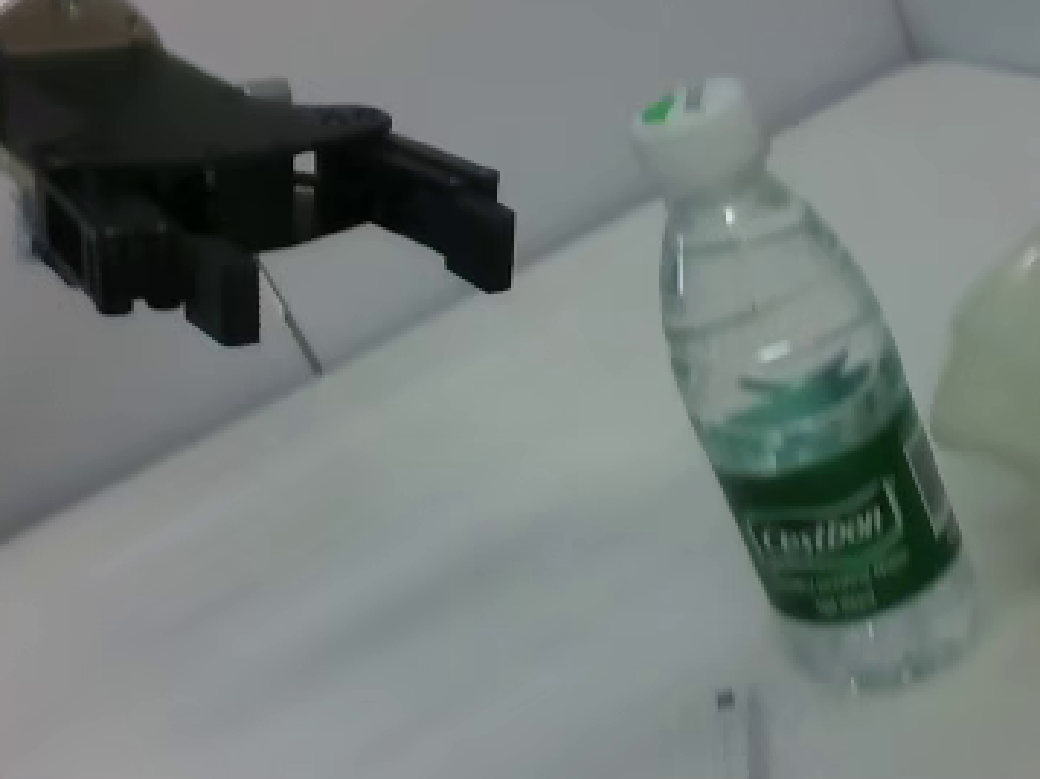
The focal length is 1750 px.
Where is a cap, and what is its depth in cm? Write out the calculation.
Position in the image: (701, 138)
Opposite edges: (644, 167), (754, 112)
Apparent size = sqrt((754 - 644)^2 + (167 - 112)^2) = 123 px
Physical size ≈ 3.0 cm
Distance = focal length * physical size / apparent size = 1750 * 3.0 / 123 = 42.7 cm
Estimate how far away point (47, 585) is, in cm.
78.3
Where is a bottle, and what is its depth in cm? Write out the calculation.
Position in the image: (785, 356)
Opposite edges: (674, 97), (917, 679)
Apparent size = sqrt((917 - 674)^2 + (679 - 97)^2) = 631 px
Physical size ≈ 17.6 cm
Distance = focal length * physical size / apparent size = 1750 * 17.6 / 631 = 48.8 cm
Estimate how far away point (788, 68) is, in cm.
96.0
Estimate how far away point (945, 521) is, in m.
0.49
